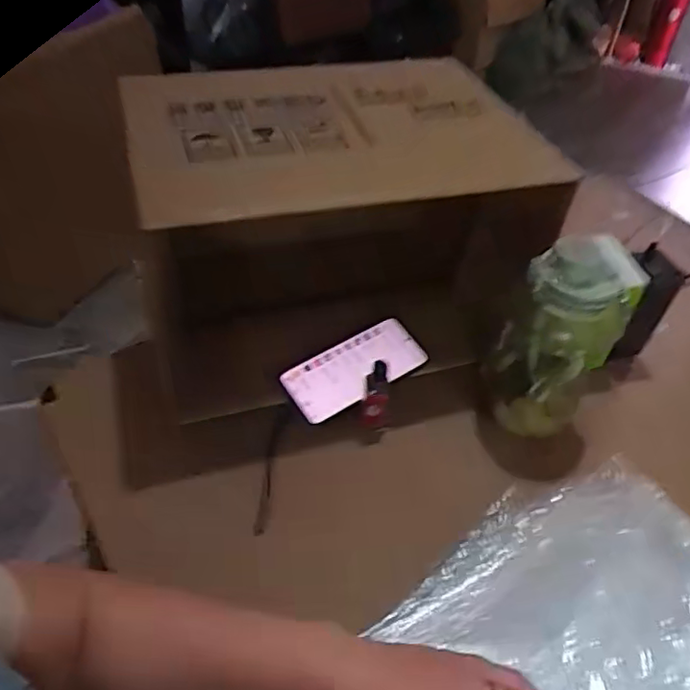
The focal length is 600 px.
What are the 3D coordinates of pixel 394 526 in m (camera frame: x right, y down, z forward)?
(0.050, 0.184, 0.606)

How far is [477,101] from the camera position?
63.8 centimetres

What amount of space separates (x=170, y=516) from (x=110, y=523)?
0.194ft

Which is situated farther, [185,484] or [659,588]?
[185,484]

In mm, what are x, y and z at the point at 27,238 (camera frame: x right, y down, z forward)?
(-344, -115, 646)

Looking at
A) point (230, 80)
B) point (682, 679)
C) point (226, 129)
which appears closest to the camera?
point (682, 679)

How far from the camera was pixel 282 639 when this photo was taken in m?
0.41

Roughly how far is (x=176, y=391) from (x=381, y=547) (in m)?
0.27

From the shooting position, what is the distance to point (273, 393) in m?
0.65

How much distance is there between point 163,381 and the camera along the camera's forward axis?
644 millimetres

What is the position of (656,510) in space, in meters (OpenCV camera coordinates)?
(0.290, 0.154, 0.555)

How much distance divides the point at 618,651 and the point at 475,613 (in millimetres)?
118

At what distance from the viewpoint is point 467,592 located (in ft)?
1.65

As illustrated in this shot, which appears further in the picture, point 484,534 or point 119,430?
point 119,430

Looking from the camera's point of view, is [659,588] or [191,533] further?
[191,533]

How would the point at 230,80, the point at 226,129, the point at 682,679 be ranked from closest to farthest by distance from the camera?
1. the point at 682,679
2. the point at 226,129
3. the point at 230,80

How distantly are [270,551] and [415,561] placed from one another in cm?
14.8

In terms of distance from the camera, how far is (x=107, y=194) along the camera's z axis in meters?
0.58

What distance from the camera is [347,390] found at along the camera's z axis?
2.106 ft

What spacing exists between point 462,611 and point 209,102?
53.3cm

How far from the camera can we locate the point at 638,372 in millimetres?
707

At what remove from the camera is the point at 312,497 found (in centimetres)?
60.5

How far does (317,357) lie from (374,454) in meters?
0.13
